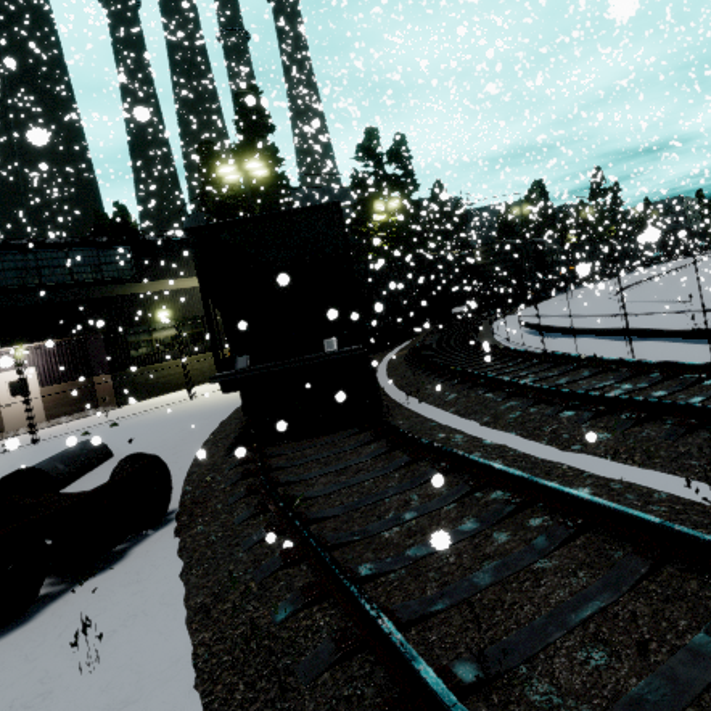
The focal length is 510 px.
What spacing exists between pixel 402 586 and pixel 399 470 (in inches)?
109

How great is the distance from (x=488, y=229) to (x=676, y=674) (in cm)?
7799

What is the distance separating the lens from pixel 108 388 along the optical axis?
2482 centimetres

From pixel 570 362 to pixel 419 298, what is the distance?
22.0 meters

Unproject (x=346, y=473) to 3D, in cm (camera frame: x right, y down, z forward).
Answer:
(-8, 160, 735)

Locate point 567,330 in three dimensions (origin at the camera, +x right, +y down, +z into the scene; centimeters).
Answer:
(788, -97, 1834)

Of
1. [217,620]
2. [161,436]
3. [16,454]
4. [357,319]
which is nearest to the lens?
[217,620]

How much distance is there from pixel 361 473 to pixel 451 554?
2.78 metres

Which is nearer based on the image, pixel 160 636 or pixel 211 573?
pixel 160 636

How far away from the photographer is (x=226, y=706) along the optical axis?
11.6 feet

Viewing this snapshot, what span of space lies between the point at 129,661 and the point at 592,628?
3.42 metres

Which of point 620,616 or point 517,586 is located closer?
point 620,616

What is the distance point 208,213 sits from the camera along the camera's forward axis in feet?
137

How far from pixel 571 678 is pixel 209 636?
2759 millimetres

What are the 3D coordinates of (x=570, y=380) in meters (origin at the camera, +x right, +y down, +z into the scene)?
(4.26, 0.46, 9.84)

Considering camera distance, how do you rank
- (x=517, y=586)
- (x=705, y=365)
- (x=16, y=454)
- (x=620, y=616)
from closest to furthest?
(x=620, y=616) → (x=517, y=586) → (x=705, y=365) → (x=16, y=454)

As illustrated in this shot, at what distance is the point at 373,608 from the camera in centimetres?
355

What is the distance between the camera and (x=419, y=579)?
14.0 ft

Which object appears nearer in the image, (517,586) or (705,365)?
(517,586)

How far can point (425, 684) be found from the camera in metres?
2.80

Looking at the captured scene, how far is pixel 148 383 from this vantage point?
2557cm

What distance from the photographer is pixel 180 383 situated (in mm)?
26668

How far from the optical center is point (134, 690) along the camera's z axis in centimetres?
396
